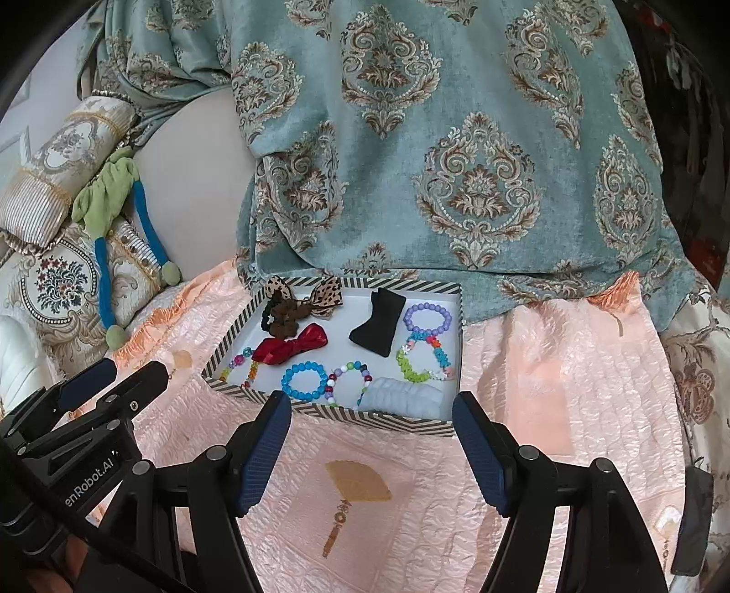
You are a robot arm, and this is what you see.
the surface at (229,129) z-depth	45.2 cm
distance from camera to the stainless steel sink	stainless steel sink not visible
estimated depth of the bed at (525,388)	29.1 cm
leopard-print bow (x, y)	(326,294)
camera-to-black fabric bow distance	36.4 cm
